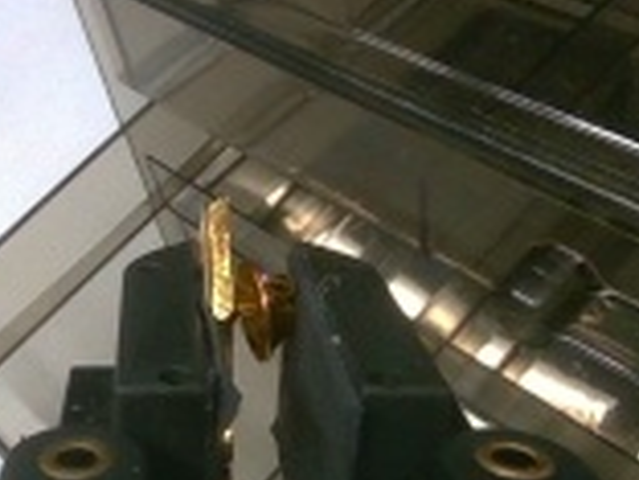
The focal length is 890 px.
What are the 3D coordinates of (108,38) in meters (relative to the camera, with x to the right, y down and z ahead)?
(-0.041, -0.039, 0.170)

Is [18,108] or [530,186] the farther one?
[18,108]

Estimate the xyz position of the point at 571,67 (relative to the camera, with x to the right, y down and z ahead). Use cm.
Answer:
(3.9, -2.7, 15.3)

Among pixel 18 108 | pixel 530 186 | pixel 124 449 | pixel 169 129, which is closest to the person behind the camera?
pixel 124 449

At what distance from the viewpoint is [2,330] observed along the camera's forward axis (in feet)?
0.59

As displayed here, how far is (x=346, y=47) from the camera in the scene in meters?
0.13

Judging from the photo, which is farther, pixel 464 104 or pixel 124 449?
pixel 464 104

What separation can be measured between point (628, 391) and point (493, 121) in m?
0.04

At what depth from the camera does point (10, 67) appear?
1.024ft

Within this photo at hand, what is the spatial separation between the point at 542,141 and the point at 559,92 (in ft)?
0.13

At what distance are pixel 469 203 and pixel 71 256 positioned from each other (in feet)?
0.31

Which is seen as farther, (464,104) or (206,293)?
(464,104)

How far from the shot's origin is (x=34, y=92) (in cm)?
30.1

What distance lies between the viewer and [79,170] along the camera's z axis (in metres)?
0.18

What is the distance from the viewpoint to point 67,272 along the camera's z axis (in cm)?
18.8

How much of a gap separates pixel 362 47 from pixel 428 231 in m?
0.03

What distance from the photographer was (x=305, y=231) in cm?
16.8

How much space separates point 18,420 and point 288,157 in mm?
112

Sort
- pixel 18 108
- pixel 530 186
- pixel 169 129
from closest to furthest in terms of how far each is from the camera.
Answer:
pixel 530 186
pixel 169 129
pixel 18 108

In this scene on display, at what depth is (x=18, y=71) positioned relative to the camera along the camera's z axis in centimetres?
30.9

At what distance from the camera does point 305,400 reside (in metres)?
0.09

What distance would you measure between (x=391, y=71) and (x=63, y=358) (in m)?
0.14

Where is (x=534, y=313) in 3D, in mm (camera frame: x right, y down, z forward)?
(26, 9, 119)
